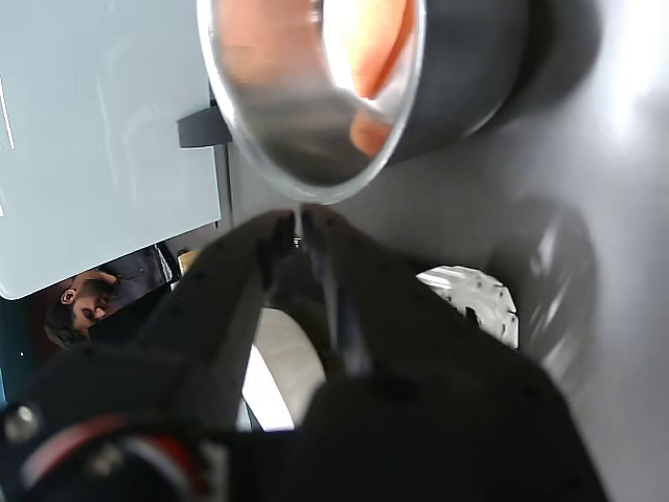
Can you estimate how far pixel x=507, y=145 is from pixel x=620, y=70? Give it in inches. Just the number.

3.5

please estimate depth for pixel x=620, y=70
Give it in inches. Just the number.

6.2

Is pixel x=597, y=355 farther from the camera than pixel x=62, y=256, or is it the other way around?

pixel x=62, y=256

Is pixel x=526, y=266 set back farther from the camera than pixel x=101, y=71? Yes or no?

no

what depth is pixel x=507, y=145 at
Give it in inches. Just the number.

9.3

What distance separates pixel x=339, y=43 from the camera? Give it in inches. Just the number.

11.8

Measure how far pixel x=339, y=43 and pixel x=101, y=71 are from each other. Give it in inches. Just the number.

12.4

